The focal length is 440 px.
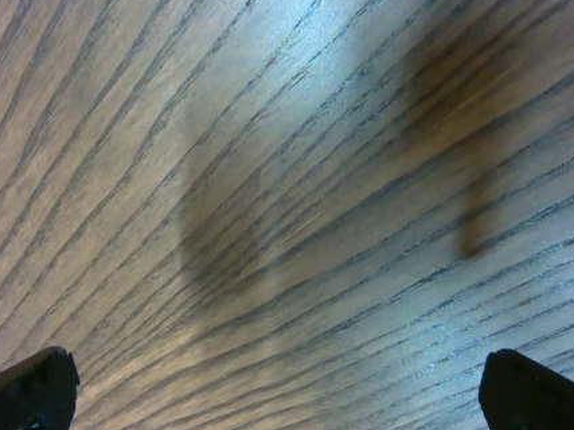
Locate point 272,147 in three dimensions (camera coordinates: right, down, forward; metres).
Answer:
(-0.004, -0.018, 0.118)

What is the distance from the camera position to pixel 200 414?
0.17 metres

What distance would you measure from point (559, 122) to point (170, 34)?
0.10m

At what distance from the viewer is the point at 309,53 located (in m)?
0.11

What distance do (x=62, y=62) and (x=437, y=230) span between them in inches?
4.56

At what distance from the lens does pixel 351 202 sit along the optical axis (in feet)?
0.39

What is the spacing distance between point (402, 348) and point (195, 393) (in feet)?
0.26

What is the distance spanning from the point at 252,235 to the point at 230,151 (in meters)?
0.03

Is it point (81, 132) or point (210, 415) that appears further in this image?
point (210, 415)

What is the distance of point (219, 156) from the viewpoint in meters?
0.12

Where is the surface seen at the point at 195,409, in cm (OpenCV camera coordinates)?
(-3.5, 7.4, 16.5)

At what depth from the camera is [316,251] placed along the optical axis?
0.13 meters

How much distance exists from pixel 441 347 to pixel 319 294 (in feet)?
0.13

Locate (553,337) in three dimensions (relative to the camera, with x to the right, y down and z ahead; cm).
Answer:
(7.3, 3.4, 12.0)

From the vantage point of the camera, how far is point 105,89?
12.4cm

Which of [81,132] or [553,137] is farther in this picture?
[81,132]

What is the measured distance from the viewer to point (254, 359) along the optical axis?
0.15m

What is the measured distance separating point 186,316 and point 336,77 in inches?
3.66

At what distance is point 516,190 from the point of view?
108mm

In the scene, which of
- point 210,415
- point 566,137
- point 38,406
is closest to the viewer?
point 38,406

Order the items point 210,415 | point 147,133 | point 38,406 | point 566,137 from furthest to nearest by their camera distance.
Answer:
point 210,415 → point 147,133 → point 566,137 → point 38,406

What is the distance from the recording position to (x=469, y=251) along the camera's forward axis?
4.58 inches

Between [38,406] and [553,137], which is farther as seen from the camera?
[553,137]
